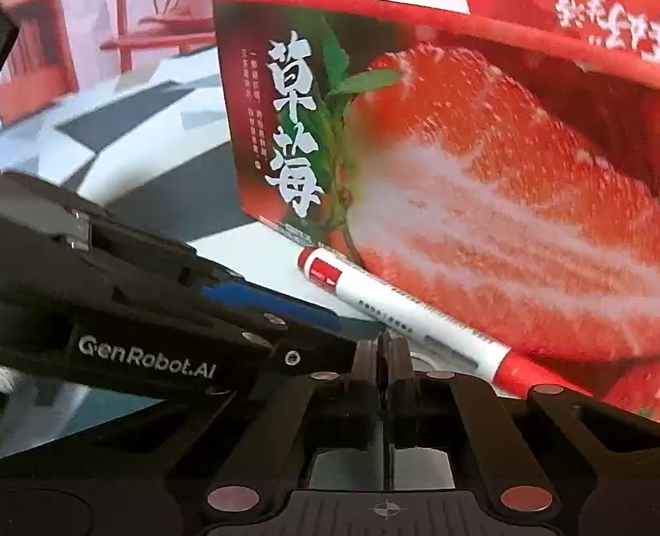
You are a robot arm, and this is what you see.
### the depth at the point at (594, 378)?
160 mm

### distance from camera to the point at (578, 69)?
112 mm

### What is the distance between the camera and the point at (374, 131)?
177 mm

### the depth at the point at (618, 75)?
104 mm

